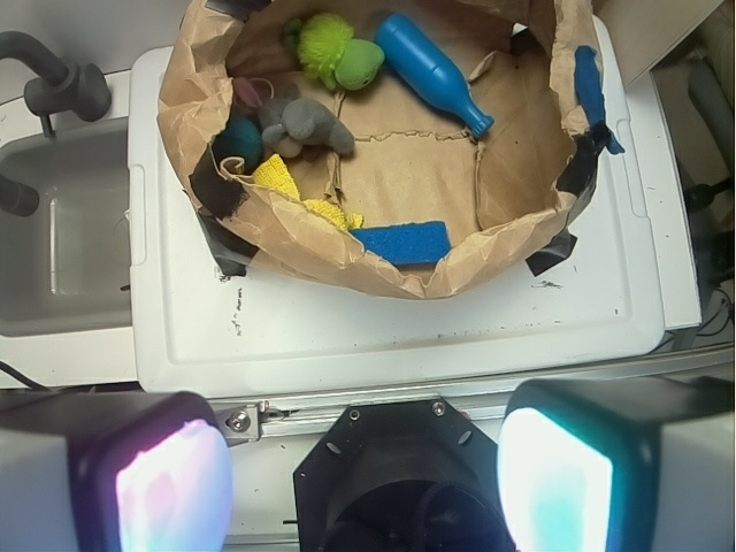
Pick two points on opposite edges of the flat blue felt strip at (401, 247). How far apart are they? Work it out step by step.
Physical span ≈ 2.9 cm
Endpoints: (399, 225), (403, 265)
Apparent span = √((403 - 399)² + (265 - 225)²) = 40 px
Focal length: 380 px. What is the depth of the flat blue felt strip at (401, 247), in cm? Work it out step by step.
Distance = focal length × physical span / apparent span = 380 × 2.9 / 40 = 27.6 cm
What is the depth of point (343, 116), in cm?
29.6
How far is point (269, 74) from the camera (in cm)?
30.0
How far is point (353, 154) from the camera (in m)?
0.292
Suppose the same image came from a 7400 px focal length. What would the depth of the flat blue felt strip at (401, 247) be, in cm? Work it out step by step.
Distance = focal length × physical span / apparent span = 7400 × 2.9 / 40 = 536.5 cm
